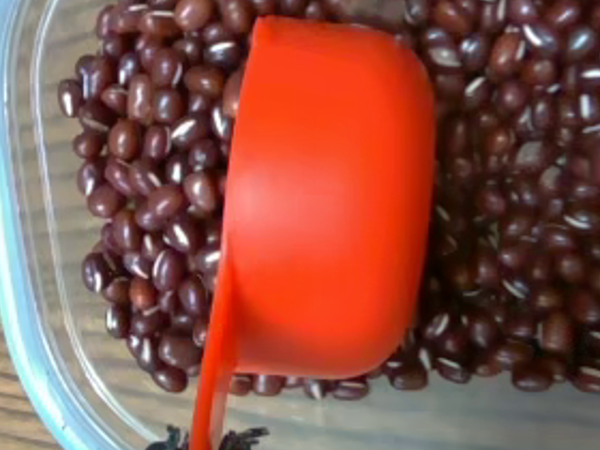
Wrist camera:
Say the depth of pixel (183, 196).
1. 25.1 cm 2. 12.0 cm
2
